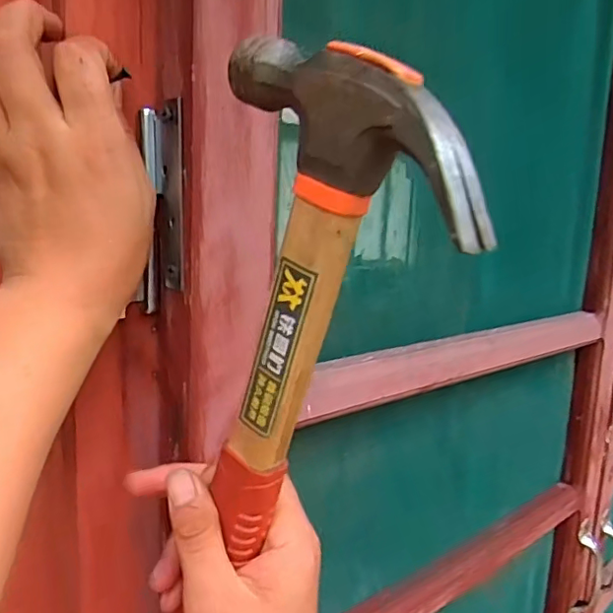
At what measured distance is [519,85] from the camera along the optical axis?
56.8 cm

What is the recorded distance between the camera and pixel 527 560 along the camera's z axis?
27.70 inches

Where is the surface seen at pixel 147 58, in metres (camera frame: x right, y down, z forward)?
(-0.084, -0.131, 0.296)

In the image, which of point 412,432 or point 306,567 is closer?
point 306,567

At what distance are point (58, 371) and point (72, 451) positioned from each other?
9.1 centimetres

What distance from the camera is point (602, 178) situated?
26.17 inches

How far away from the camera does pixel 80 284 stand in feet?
0.805

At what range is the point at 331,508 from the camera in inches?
16.49

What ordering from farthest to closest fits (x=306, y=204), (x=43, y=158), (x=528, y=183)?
(x=528, y=183) > (x=43, y=158) > (x=306, y=204)

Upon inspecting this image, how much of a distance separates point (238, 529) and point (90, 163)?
0.563ft

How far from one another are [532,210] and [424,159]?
463 mm

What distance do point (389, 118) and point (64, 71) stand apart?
5.94 inches

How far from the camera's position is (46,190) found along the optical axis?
24.4 centimetres

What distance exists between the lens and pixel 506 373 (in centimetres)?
58.4

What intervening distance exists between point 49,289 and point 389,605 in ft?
1.264

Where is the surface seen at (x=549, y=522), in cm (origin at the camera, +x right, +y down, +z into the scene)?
(29.1, 25.9, 67.0)

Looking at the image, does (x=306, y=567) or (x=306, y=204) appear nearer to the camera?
(x=306, y=204)

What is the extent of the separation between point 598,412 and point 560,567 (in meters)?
0.217

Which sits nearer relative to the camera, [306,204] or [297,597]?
[306,204]

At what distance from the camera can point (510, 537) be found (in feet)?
2.002

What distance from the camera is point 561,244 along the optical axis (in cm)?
62.0

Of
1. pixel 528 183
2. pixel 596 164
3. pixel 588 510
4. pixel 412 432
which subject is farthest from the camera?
pixel 588 510

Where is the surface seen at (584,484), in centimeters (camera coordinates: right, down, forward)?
(35.4, 22.6, 71.0)
